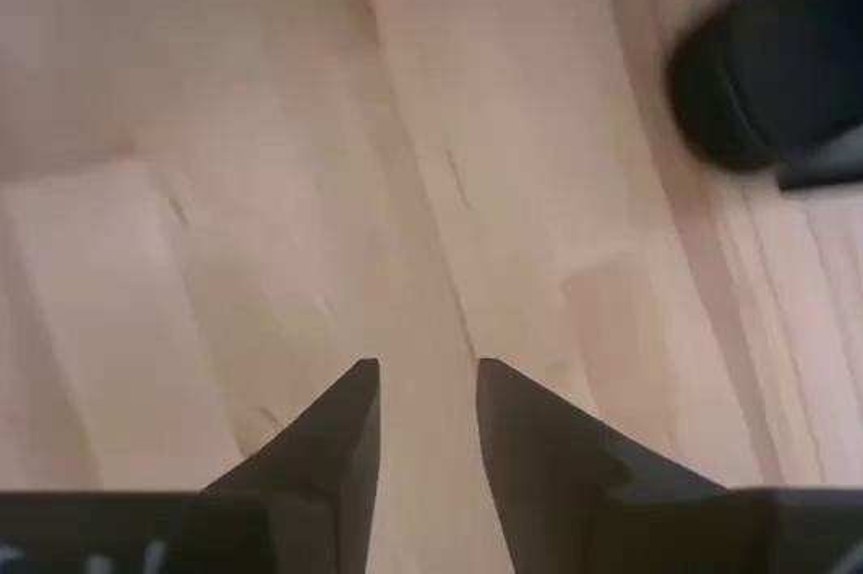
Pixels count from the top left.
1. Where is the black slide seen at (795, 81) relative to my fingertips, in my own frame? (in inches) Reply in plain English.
6.5 in right, 2.3 in up and 5.7 in forward to reach the black slide seen at (795, 81).
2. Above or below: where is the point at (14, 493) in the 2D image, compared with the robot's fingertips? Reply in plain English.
The point at (14, 493) appears below the robot's fingertips in the 2D image.
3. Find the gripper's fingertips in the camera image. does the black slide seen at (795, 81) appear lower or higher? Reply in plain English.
In the camera image, the black slide seen at (795, 81) appears higher than the gripper's fingertips.
